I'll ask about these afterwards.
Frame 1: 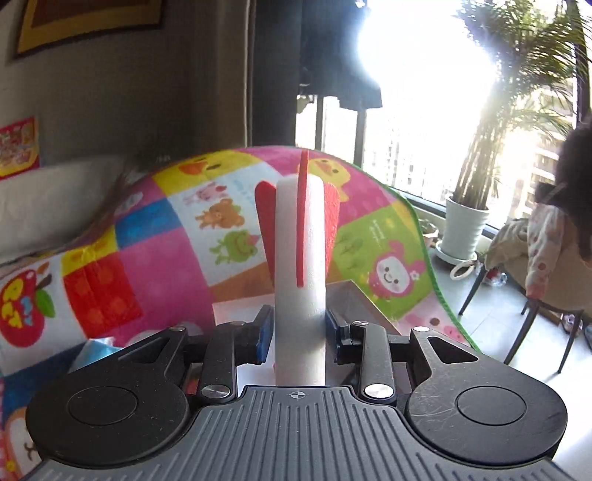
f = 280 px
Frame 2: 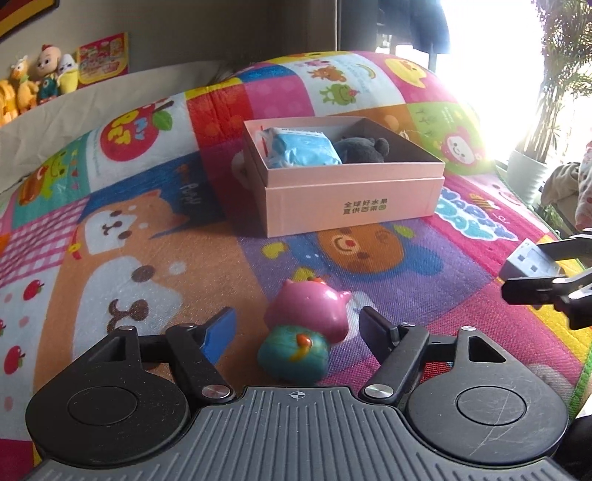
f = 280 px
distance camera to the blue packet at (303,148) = 26 cm
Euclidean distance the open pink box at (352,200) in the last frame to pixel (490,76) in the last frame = 261 cm
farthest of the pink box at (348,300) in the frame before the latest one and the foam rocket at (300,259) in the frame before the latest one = The pink box
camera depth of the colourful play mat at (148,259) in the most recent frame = 23 cm
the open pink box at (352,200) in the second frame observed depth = 26 cm
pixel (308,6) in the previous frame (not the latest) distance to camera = 110 cm
